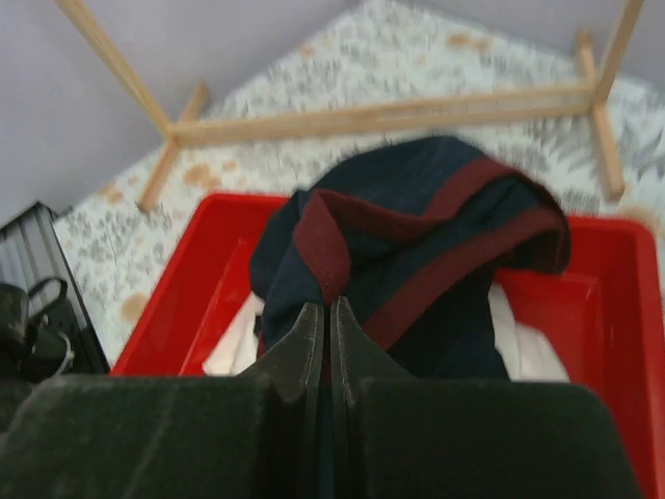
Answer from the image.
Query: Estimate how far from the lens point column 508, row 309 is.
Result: The camera is 37.2 cm from point column 508, row 309.
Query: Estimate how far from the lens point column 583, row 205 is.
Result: The camera is 42.8 cm from point column 583, row 205.
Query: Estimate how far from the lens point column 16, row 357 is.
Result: The camera is 41.7 cm from point column 16, row 357.
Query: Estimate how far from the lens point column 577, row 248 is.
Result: The camera is 35.5 cm from point column 577, row 248.
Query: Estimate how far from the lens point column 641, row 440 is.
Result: The camera is 26.1 cm from point column 641, row 440.
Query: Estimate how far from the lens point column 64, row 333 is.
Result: The camera is 51.0 cm from point column 64, row 333.
